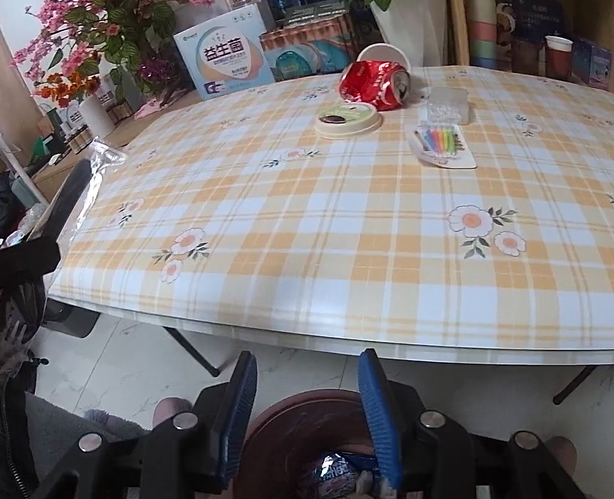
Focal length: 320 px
nearer the camera? the crushed red can at pixel (372, 85) or the candle card at pixel (443, 146)
The candle card sits closer.

nearer the camera? the surface at (396, 433) or the table at pixel (360, 258)
The surface at (396, 433) sits closer.

nearer the camera? the surface at (527, 117) or the surface at (311, 492)
The surface at (527, 117) sits closer.

nearer the camera? the surface at (70, 100) or the cup lid at pixel (346, 119)
The cup lid at pixel (346, 119) sits closer.

nearer the camera? the surface at (551, 239) or the surface at (426, 133)
The surface at (551, 239) sits closer.

How far is the cup lid at pixel (346, 119) from the candle card at pixel (443, 146)?
They're about 0.128m apart.

